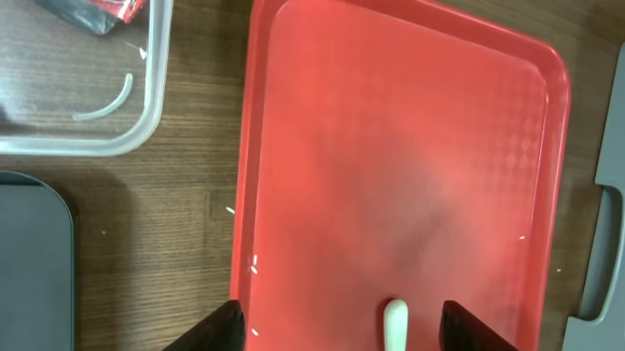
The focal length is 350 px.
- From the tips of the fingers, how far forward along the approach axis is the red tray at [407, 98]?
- ~208 mm
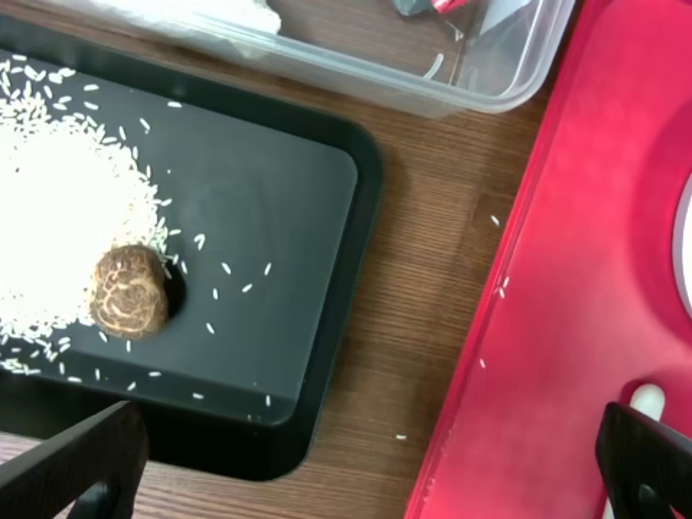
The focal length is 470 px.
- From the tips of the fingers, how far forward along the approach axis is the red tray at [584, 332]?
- ~168 mm
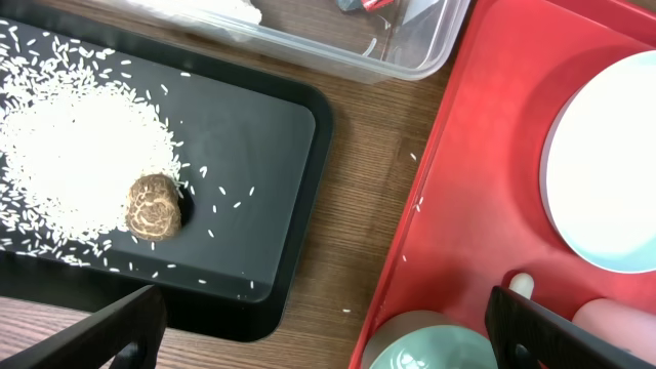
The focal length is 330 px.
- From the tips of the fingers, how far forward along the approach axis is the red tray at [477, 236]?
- ~168 mm
